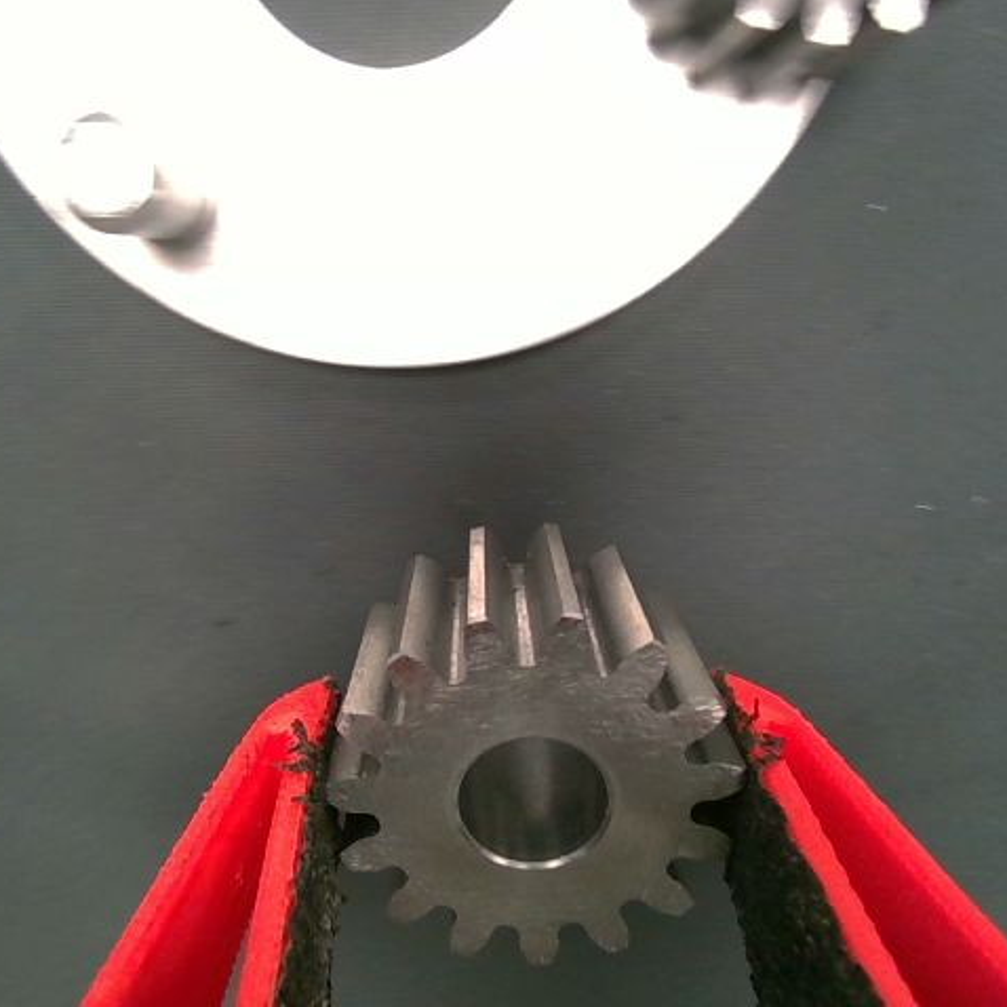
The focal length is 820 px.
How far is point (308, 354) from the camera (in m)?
0.120
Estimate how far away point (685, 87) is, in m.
0.109
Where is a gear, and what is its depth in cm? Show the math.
Position in the image: (584, 774)
Edge pixels: (343, 703), (736, 789)
Size in the image = sqrt((736 - 343)**2 + (789 - 703)**2) = 402 px
Actual size ~ 4.0 cm
Distance = focal length * actual size / size in the image = 820 * 4.0 / 402 = 8.2 cm
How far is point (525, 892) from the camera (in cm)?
8.4
